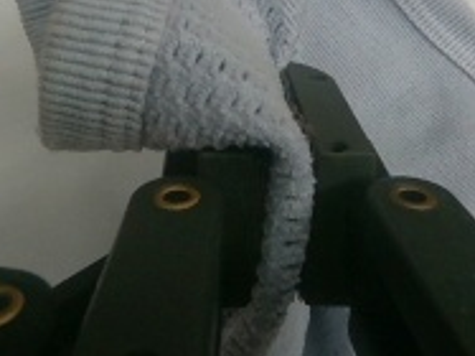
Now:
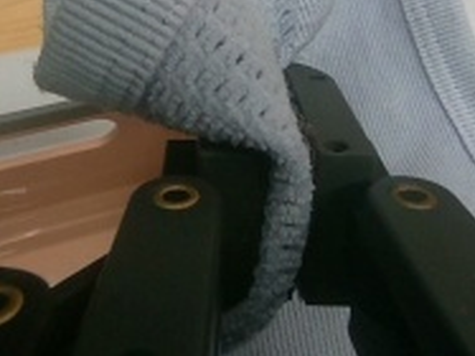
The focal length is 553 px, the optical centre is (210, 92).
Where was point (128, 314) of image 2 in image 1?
on the gripper
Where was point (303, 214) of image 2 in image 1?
moved
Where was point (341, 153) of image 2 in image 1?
on the gripper
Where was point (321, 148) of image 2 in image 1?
on the gripper
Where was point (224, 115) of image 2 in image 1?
moved
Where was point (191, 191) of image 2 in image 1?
on the gripper
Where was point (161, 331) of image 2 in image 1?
on the gripper
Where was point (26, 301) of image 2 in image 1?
on the gripper
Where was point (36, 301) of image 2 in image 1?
on the gripper
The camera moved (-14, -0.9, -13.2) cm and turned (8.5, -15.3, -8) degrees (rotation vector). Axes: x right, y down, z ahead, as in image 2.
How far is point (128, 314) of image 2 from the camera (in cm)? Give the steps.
Match in image 1: it moves with the camera, so can't triangulate
Estimated depth ~ 5.4 cm
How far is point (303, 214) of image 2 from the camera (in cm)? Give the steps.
Match in image 1: it moved, so can't triangulate
Estimated depth ~ 8.2 cm
